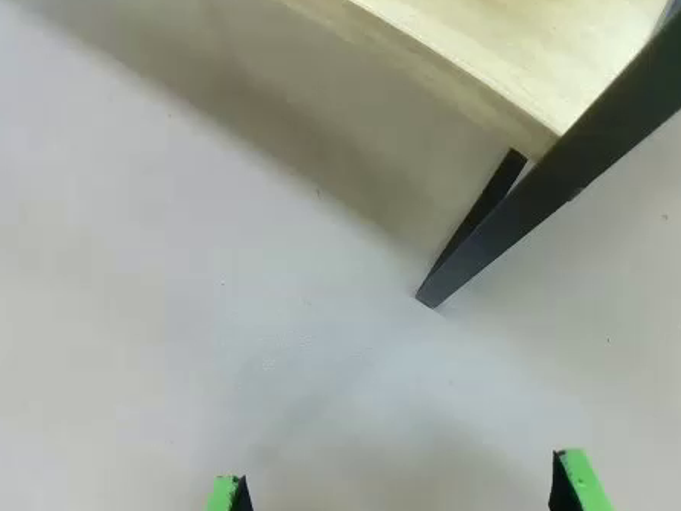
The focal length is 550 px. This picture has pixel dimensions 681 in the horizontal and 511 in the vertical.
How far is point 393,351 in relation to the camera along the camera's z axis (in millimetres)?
252

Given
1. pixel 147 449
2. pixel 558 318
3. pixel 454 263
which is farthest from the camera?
pixel 558 318

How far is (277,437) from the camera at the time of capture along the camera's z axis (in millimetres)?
240

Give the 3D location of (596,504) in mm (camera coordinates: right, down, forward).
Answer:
(56, 55, 104)

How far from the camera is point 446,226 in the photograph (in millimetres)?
269

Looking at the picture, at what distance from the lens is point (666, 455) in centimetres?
24.4

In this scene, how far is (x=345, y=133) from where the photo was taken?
27.9 cm

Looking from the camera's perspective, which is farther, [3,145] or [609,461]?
[3,145]

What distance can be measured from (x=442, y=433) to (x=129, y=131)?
0.723ft

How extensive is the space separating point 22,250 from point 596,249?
301 millimetres

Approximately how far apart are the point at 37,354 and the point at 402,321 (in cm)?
18.1

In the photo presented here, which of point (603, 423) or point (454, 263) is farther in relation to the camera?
point (603, 423)

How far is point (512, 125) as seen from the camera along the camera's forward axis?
116 mm

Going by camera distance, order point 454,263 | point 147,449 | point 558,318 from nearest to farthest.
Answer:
point 454,263 < point 147,449 < point 558,318

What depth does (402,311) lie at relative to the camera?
0.26 m

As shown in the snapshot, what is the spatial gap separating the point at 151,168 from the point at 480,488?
0.742 ft

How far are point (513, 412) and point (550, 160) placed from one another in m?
0.17

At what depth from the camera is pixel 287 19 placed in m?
0.30

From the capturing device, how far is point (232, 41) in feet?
0.95

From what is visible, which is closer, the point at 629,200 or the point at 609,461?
the point at 609,461

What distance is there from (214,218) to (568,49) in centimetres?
19.2

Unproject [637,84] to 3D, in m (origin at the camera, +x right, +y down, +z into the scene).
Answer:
(0.048, -0.029, 0.078)

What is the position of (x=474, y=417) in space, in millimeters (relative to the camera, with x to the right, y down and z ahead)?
(63, 76, 246)
